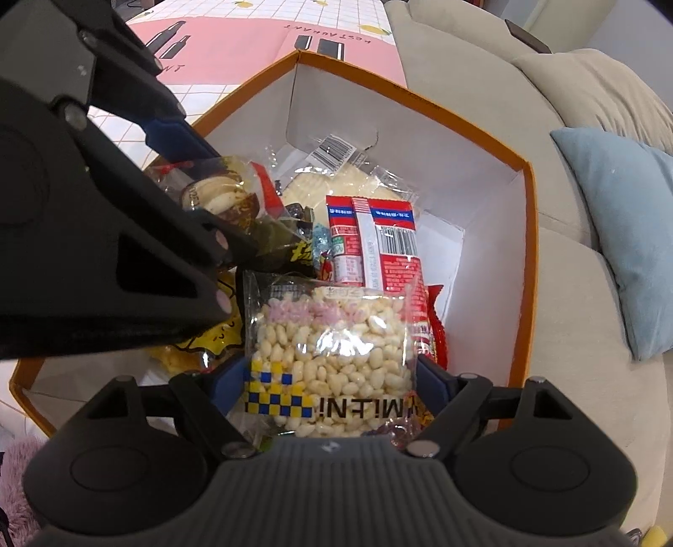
- Does the yellow wrapper at 202,349 fall at a range of less than 7.8 cm from the camera? Yes or no?
- no
- Does the spot at pixel 399,339 fall at a range of less than 23 cm from the camera? Yes or no?
- yes
- Does the spot at pixel 286,106 fall at a range of less than 57 cm from the camera? Yes or no?
- yes
- Does the spot at pixel 117,86 fall at a range of less than 4 cm from the camera? Yes or no?
- no
- Does the spot at pixel 434,399 fall at a range of less than 20 cm from the camera? Yes or no?
- yes
- Does the spot at pixel 118,63 fall at a range of less than 4.9 cm from the camera? Yes or no?
- no
